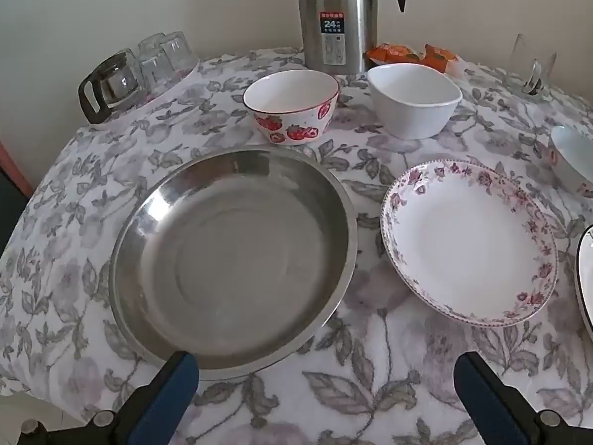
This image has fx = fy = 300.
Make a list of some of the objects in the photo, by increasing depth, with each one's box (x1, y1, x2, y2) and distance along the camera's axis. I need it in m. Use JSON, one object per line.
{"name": "white floral plate", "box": [381, 160, 557, 327], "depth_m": 0.269}
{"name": "round metal tray", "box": [110, 148, 357, 380], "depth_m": 0.273}
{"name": "clear glass cup", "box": [504, 34, 556, 96], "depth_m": 0.347}
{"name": "strawberry print bowl", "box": [243, 69, 339, 146], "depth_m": 0.376}
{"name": "orange snack packet", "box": [420, 44, 459, 73], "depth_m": 0.388}
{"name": "orange snack packet", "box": [366, 43, 421, 64], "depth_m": 0.399}
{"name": "clear glass cup", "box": [139, 48, 175, 91], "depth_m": 0.405}
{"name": "clear glass cup", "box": [138, 33, 165, 56], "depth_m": 0.424}
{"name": "clear glass cup", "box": [158, 31, 199, 75], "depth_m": 0.426}

